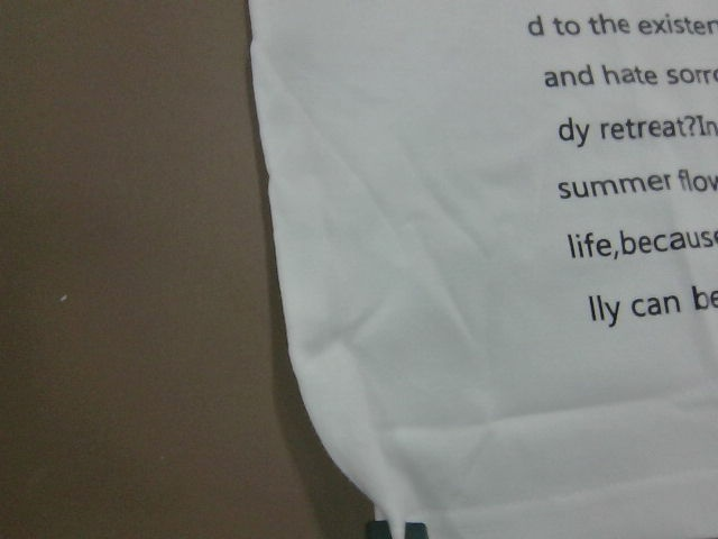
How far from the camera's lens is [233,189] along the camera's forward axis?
19.8 centimetres

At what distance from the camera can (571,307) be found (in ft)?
0.677

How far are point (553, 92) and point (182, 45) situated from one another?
0.155 m

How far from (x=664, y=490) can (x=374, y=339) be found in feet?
0.413

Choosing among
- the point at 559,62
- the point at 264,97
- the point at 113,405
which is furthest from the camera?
the point at 559,62

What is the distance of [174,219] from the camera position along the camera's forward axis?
0.193 meters

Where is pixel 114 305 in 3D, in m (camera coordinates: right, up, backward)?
(-0.086, -0.012, -0.184)

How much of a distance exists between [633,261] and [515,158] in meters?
0.064

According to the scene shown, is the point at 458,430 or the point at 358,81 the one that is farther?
the point at 358,81

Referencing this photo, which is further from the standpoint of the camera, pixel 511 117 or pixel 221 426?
pixel 511 117

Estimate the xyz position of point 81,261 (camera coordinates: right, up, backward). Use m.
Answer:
(-0.098, 0.004, -0.184)

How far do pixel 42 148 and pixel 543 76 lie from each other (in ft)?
0.658

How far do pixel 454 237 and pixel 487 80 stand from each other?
2.80 inches

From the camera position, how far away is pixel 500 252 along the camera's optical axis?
0.675ft

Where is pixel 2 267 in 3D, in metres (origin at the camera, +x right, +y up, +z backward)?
(-0.121, 0.002, -0.177)

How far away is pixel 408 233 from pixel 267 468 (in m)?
0.100

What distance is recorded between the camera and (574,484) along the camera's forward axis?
0.638 feet

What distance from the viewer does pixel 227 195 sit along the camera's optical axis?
19.7 cm

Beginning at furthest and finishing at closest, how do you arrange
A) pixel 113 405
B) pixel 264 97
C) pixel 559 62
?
pixel 559 62, pixel 264 97, pixel 113 405

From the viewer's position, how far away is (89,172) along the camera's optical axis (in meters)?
0.189

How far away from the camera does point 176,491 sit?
0.175 m

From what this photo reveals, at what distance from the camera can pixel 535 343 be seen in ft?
0.661

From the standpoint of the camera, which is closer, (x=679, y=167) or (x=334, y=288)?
(x=334, y=288)
